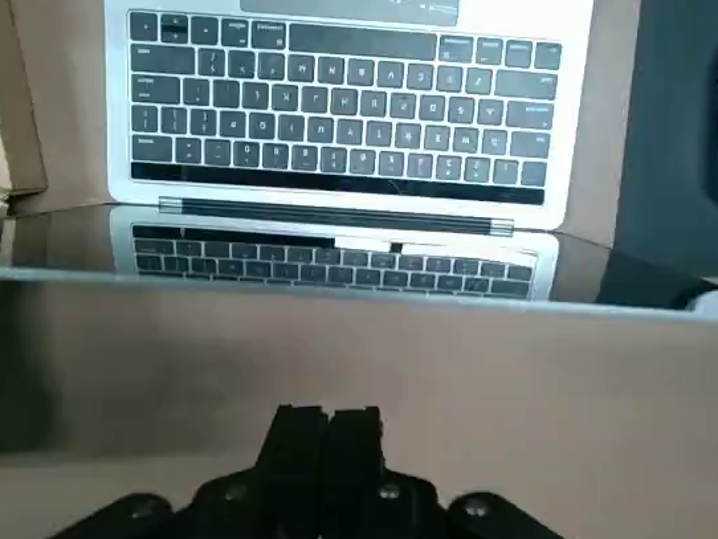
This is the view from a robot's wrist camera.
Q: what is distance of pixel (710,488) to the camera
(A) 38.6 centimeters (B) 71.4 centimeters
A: (A)
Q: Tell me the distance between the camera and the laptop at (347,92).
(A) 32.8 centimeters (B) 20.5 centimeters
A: (A)
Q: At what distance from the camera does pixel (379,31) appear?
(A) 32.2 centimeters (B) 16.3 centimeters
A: (A)
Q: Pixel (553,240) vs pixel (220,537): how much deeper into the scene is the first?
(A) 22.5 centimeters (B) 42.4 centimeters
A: (A)
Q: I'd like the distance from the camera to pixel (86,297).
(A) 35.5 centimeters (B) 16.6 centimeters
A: (A)
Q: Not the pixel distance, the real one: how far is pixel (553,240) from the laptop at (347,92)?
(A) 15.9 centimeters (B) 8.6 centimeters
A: (A)
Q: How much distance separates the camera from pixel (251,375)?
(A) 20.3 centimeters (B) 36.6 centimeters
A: (B)
